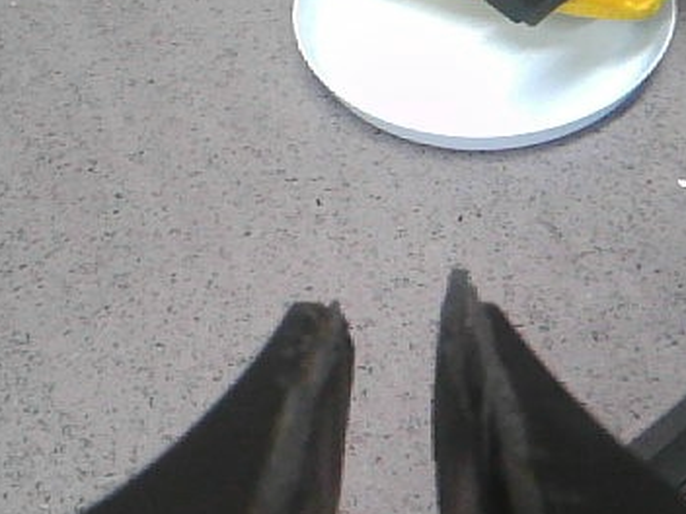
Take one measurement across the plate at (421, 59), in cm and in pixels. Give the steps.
Actual size ≈ 16.0 cm
Edges: (297, 35), (641, 84)
Size in the image = sqrt((641 - 297)^2 + (84 - 35)^2) = 347 px
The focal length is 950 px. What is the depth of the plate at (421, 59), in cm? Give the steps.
Depth = focal length * actual size / size in the image = 950 * 16.0 / 347 = 43.8 cm
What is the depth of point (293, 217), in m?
0.404
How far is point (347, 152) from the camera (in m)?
0.426
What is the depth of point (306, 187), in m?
0.414
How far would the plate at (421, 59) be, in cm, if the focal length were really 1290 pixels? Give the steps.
Depth = focal length * actual size / size in the image = 1290 * 16.0 / 347 = 59.5 cm
